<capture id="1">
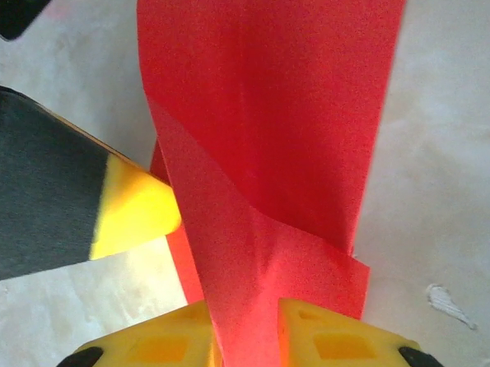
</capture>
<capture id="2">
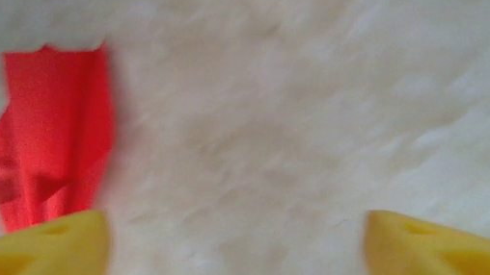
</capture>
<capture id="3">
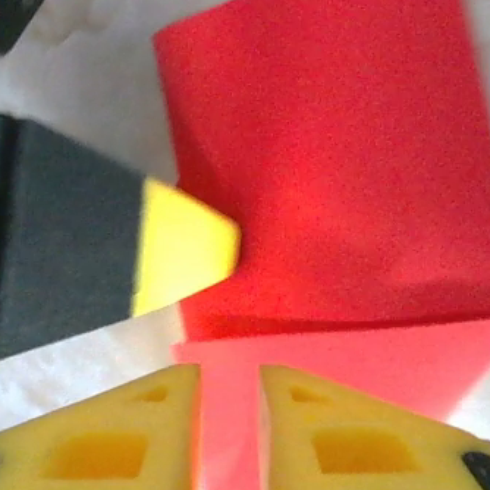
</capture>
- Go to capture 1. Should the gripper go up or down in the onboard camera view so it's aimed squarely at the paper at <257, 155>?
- Up.
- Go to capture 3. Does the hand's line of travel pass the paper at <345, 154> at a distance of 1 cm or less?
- No.
